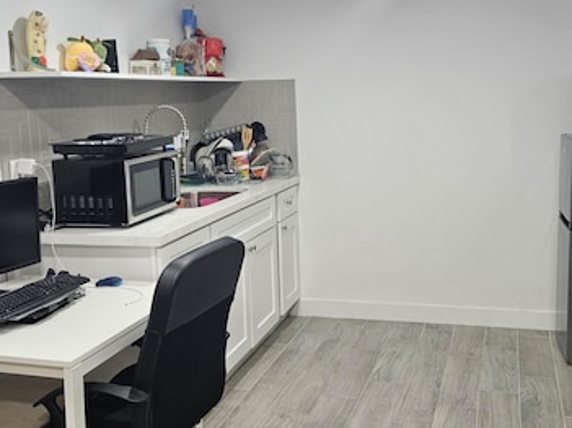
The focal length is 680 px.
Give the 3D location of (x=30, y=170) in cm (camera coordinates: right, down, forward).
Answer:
(-105, -18, 287)

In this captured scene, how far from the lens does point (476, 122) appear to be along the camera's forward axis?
403cm

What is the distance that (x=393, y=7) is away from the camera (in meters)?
4.08

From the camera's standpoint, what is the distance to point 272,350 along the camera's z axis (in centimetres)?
401

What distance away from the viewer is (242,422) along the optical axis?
3.17 m

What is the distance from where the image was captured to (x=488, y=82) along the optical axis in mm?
3973

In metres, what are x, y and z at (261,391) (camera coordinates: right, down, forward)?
(-0.12, 0.89, 3.47)

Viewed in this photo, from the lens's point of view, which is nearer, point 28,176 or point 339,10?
point 28,176

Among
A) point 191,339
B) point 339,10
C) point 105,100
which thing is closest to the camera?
point 191,339

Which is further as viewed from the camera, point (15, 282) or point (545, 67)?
point (545, 67)

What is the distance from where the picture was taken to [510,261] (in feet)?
13.5

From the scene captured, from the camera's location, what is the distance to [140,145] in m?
2.99

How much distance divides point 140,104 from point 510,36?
2.20 m

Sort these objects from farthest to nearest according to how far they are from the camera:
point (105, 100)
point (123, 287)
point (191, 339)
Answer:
point (105, 100), point (123, 287), point (191, 339)

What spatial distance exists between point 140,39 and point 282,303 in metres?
1.76

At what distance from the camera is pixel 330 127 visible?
4341 millimetres

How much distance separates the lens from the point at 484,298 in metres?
4.21

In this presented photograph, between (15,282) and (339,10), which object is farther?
(339,10)

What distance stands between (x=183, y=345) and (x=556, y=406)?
6.44ft

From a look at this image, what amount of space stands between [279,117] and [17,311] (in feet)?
8.23

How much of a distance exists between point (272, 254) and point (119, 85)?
1283mm

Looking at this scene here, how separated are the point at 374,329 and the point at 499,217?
106 centimetres

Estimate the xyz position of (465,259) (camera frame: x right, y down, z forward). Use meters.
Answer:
(1.14, 0.29, 4.21)
